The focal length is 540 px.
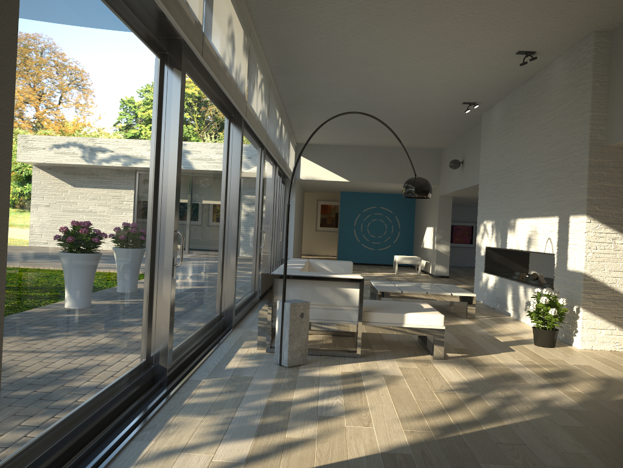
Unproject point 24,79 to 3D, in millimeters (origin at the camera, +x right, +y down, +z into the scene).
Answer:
(-1029, -527, 1930)

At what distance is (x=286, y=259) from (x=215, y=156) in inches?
52.7

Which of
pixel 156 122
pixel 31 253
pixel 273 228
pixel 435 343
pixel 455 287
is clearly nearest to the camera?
pixel 31 253

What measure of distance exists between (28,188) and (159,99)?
1583 mm

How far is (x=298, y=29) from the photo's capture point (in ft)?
18.1

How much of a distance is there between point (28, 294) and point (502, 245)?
667 centimetres

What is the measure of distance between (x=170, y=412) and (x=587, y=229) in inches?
166

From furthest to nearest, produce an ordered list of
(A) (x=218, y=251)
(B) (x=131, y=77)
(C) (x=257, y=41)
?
(C) (x=257, y=41), (A) (x=218, y=251), (B) (x=131, y=77)

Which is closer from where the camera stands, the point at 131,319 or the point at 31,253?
the point at 31,253

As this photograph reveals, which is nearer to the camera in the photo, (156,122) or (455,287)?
(156,122)

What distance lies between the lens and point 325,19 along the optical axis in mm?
5218

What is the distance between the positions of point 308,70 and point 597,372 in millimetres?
4727

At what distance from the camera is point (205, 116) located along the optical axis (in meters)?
4.32

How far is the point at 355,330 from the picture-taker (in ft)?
14.7

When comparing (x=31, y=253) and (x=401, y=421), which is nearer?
(x=31, y=253)

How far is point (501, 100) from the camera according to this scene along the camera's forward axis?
26.1 feet

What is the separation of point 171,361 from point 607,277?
162 inches

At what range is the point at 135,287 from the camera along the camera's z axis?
3.18 meters

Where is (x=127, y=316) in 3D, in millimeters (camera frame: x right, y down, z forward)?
(-1044, 507, 3060)

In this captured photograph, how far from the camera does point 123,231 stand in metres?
2.94

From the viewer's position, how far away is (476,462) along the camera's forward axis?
8.11ft

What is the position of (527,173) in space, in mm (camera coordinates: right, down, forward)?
(2698, -663, 6748)

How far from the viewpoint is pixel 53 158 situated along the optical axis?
2164 millimetres
